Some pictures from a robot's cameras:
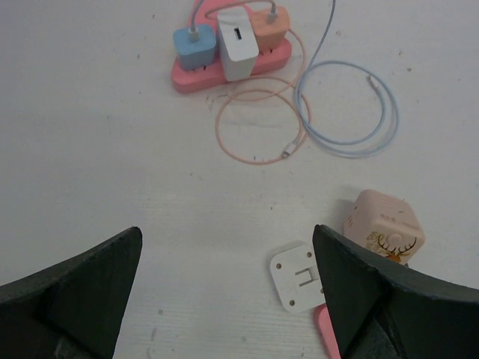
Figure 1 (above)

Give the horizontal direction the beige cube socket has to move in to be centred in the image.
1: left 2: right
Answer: 1: left
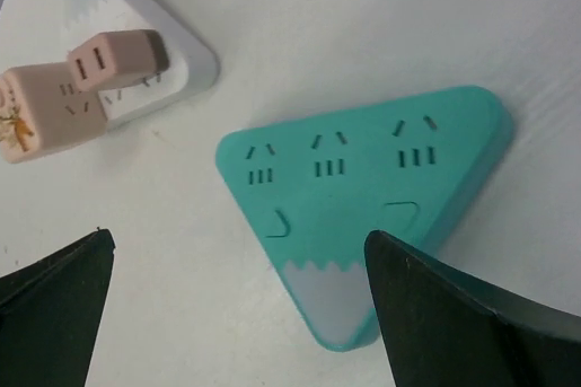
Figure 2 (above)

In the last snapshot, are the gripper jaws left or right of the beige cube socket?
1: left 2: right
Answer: 2: right
